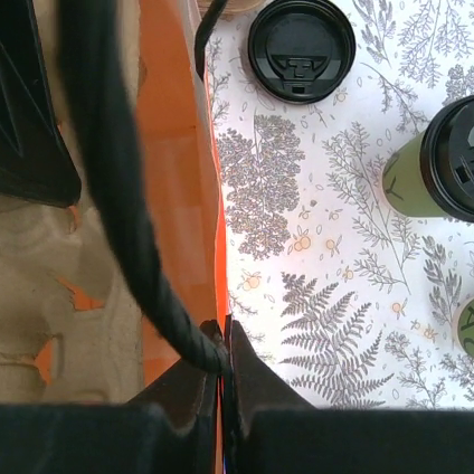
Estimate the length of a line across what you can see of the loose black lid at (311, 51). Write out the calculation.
Actual size ~ 9.4 cm
Edges: (247, 51), (354, 51)
Size in the image = 354 - 247 = 107 px
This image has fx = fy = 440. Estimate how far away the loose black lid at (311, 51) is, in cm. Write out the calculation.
Distance = focal length * actual size / size in the image = 440 * 9.4 / 107 = 38.7 cm
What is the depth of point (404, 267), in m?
0.417
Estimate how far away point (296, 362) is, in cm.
40.8
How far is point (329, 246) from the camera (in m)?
0.409
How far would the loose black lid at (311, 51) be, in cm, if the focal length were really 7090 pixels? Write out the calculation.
Distance = focal length * actual size / size in the image = 7090 * 9.4 / 107 = 622.9 cm
